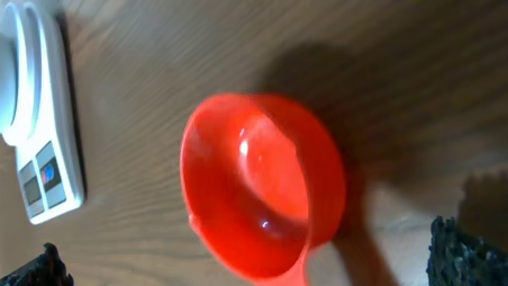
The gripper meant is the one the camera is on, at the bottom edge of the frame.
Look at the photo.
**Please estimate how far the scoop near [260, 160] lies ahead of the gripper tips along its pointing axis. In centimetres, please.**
6.1

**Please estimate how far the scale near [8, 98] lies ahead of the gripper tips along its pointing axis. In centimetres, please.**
24.1

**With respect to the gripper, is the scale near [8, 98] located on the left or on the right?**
left

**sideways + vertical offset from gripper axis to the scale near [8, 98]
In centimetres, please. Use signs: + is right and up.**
(-20.8, -3.1)

